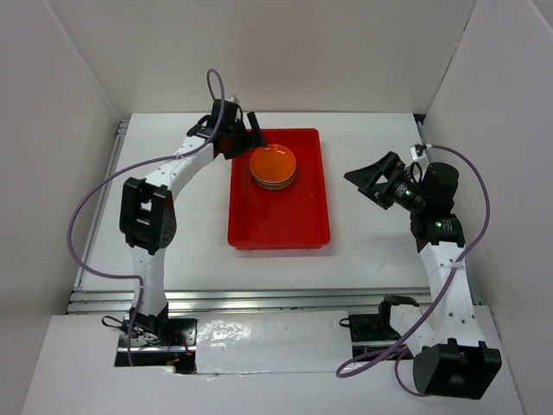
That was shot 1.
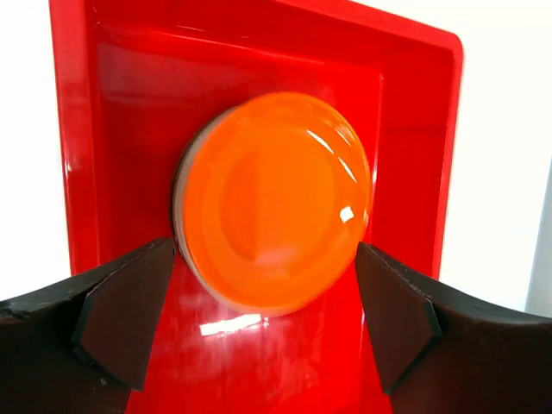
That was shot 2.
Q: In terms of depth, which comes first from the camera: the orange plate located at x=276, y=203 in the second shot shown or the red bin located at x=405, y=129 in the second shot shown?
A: the orange plate
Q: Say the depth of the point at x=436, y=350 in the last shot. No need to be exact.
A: about 0.07 m
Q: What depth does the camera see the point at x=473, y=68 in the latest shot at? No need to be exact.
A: about 0.41 m
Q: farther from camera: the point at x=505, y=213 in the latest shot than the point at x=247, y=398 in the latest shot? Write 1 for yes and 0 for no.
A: 1
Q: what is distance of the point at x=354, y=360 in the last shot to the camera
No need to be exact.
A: about 0.39 m
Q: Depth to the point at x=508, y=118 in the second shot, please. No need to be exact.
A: about 0.47 m
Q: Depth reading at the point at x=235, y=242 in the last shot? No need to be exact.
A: about 0.23 m
